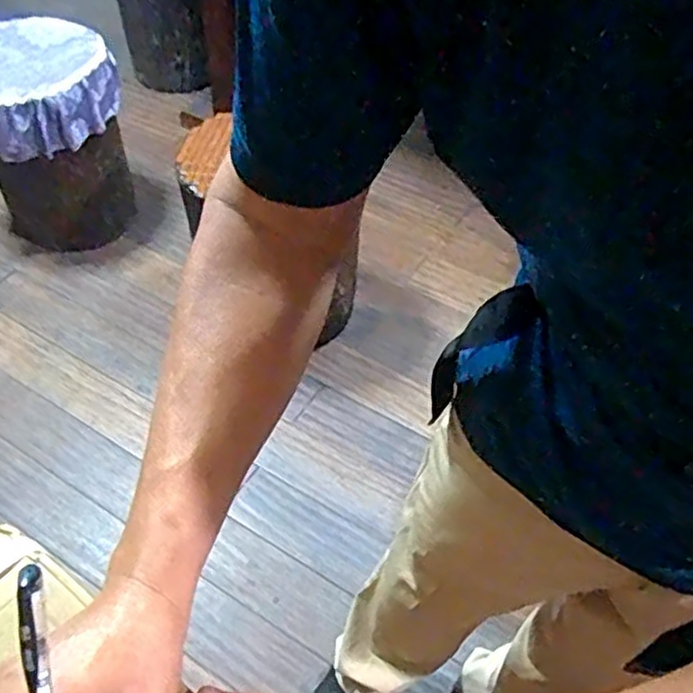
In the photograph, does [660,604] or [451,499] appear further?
[451,499]

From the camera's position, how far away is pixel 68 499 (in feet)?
4.50

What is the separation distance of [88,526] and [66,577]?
1.05 meters

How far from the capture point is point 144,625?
29.5cm

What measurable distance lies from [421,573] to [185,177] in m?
0.96

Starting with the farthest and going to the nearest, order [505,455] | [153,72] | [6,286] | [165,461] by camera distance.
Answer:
[153,72] > [6,286] > [505,455] > [165,461]

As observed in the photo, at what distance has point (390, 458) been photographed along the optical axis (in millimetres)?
1497

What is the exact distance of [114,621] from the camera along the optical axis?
0.29 metres

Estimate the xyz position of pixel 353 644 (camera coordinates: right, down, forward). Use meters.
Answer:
(0.011, 0.472, 1.047)

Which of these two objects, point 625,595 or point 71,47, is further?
point 71,47

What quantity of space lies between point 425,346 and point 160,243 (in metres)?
0.79

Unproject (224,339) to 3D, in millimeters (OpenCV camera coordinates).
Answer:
(-66, -3, 362)

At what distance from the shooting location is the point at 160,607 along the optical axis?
0.30 meters

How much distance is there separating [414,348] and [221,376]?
1.37 meters

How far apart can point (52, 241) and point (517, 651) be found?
5.183 ft

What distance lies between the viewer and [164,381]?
36.3 centimetres

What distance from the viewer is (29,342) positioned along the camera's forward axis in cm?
164.1

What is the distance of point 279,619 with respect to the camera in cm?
124.8

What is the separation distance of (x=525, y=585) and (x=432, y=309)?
1209 mm

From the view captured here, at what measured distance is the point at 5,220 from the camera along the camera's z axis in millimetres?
1979

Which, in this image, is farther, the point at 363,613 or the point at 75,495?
the point at 75,495

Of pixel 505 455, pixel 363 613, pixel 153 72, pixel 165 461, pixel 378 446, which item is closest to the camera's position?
pixel 165 461

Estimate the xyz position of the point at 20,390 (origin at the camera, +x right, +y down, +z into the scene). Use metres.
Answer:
(-0.775, 0.104, 1.553)
